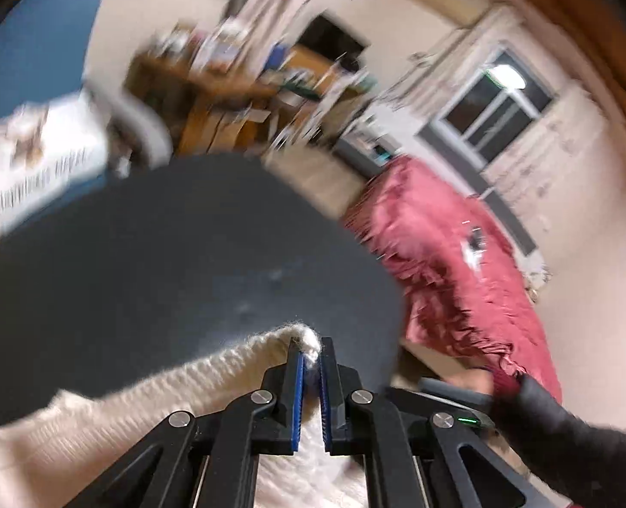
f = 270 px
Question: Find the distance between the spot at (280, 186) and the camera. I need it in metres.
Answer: The spot at (280, 186) appears at a camera distance of 0.589 metres.

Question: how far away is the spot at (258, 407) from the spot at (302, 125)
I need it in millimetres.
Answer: Straight-line distance, the spot at (302, 125) to the spot at (258, 407): 2007 millimetres.

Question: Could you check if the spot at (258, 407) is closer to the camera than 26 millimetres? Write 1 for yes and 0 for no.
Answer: 0

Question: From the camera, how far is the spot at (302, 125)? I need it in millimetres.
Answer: The z-distance from the camera to the spot at (302, 125) is 1804 millimetres.

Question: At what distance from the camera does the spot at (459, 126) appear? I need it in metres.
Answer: In this image, the depth of the spot at (459, 126) is roughly 2.208 metres.

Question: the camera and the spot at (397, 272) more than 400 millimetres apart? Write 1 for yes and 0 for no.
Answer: 1

